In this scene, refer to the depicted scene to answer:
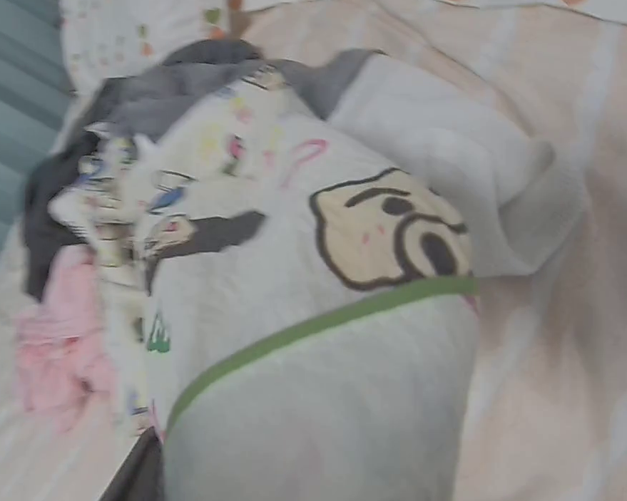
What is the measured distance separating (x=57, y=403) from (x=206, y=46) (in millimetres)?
457

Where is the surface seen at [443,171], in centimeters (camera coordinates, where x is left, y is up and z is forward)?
(-7.9, 4.5, 22.6)

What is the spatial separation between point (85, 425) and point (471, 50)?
52.4cm

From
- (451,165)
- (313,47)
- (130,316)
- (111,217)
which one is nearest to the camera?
(451,165)

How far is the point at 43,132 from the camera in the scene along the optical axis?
1.056 m

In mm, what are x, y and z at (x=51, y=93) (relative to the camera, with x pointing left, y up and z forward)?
(926, 598, 1049)

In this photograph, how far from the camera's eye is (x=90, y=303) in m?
0.307

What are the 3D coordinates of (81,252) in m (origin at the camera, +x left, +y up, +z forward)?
(0.227, -0.004, 0.317)

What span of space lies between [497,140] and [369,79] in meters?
0.098

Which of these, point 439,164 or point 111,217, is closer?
point 439,164

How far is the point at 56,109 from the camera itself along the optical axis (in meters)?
1.082

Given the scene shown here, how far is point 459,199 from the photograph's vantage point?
0.222m

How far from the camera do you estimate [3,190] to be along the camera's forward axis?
993mm

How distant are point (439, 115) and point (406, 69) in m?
0.060

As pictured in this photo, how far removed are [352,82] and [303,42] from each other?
0.529ft

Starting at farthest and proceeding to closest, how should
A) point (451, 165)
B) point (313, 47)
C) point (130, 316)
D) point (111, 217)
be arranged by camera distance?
point (313, 47)
point (111, 217)
point (130, 316)
point (451, 165)

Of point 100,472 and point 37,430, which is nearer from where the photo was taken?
point 100,472

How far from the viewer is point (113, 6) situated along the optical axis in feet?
1.504

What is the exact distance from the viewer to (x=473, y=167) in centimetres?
22.1

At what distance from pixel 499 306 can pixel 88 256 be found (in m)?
0.337

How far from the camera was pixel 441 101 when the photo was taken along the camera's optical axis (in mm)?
242

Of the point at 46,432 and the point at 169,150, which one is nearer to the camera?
the point at 169,150

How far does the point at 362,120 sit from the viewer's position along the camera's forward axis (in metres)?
0.250
